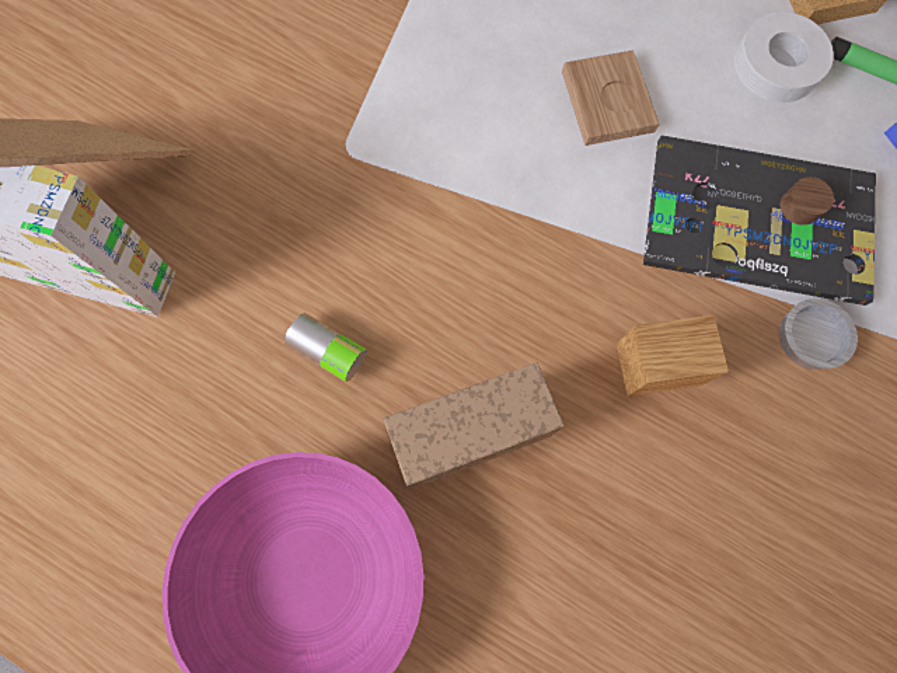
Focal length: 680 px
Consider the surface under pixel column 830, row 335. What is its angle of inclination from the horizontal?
Roughly 0 deg.
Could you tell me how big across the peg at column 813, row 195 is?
Roughly 1.2 inches.
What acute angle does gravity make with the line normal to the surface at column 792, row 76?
Roughly 0 deg.
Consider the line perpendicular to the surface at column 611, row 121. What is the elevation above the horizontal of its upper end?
Roughly 90 deg.
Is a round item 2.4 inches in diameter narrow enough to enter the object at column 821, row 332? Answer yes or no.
No.
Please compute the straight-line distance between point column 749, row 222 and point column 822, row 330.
Roughly 3.7 inches.
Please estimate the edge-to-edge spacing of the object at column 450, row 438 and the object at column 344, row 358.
Roughly 1.7 inches.
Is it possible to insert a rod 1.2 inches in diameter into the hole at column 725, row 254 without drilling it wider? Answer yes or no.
No.
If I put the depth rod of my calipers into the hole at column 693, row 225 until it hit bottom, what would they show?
Roughly 0.2 inches.
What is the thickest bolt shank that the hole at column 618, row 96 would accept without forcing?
Roughly 1.1 inches.
